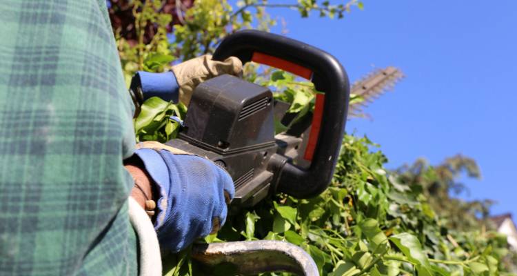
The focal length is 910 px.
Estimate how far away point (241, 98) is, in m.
1.299
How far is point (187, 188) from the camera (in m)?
1.084
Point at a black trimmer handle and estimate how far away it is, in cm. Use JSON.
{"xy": [324, 103], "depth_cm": 141.7}
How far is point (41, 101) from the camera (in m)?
0.878
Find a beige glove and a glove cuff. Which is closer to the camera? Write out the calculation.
Beige glove: at (202, 73), depth ~ 141.9 cm
Glove cuff: at (158, 179), depth ~ 105.7 cm
Compare the depths: 105.7 < 141.9
Answer: glove cuff
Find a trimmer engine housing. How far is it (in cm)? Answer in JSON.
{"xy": [233, 132], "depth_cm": 128.8}
